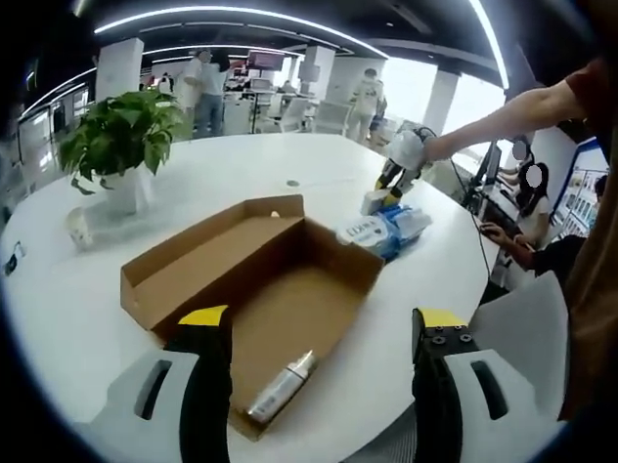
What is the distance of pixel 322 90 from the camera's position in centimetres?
551.7

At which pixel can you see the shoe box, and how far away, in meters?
(254, 280), 0.302 meters

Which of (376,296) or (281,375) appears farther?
(376,296)

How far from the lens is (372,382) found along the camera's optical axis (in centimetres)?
22.6

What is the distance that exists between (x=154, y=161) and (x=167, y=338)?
0.314 m

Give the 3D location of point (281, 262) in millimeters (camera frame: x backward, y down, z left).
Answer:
(-344, 52, 47)

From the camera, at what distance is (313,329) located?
11.03 inches

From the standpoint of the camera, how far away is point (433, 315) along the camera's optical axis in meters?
0.091

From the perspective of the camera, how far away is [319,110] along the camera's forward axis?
2485 mm

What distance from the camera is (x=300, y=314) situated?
29.8 cm

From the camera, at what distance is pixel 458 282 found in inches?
15.69

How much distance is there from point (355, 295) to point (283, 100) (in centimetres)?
445.3

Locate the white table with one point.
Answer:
(112,338)

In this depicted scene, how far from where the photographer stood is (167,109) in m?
0.349

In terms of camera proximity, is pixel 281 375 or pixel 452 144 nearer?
pixel 281 375

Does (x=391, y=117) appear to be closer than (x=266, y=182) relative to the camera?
No

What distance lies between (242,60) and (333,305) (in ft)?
22.016

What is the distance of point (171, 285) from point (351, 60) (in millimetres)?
7247

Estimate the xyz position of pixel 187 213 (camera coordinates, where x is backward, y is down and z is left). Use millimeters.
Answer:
(-431, -40, 290)

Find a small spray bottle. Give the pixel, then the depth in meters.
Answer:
[282, 387], 0.188 meters
